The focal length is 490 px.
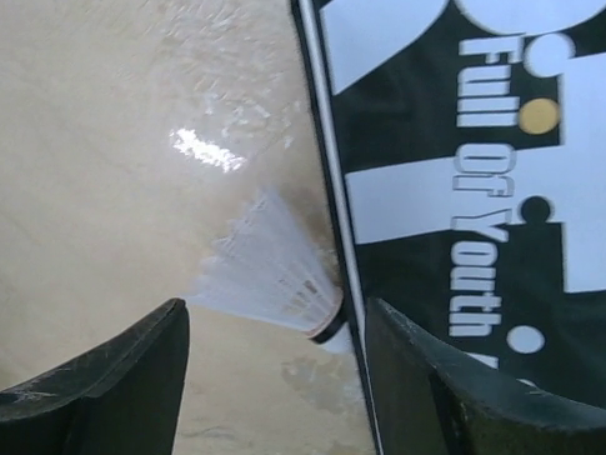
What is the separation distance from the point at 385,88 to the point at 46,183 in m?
0.190

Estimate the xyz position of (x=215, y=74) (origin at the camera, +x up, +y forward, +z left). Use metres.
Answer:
(0.068, 0.220, 0.039)

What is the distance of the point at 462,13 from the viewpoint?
0.170 m

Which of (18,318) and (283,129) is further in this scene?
(18,318)

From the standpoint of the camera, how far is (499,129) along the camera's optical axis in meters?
0.177

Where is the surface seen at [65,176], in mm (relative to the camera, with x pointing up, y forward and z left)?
(27, 258, 127)

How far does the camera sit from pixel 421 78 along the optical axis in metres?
0.179

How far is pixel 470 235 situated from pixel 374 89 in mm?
66

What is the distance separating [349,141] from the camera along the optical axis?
0.621 feet

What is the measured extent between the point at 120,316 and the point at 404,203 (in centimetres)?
17.5

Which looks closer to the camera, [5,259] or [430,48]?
[430,48]

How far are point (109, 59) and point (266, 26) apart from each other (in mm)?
81

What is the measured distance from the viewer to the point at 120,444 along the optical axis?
82mm

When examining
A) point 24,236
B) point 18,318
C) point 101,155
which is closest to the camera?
point 101,155

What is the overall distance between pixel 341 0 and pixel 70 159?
0.162 meters

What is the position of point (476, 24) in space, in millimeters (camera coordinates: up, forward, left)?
(68, 170, -58)

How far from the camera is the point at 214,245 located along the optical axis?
0.243 meters

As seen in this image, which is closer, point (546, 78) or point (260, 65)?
point (546, 78)

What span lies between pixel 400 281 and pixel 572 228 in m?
0.064

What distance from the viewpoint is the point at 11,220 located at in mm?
277

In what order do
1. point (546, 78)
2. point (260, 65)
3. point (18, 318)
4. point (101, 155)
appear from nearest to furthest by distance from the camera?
point (546, 78) → point (260, 65) → point (101, 155) → point (18, 318)

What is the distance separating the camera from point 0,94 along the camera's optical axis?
25.5 cm

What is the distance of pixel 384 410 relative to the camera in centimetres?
12.0
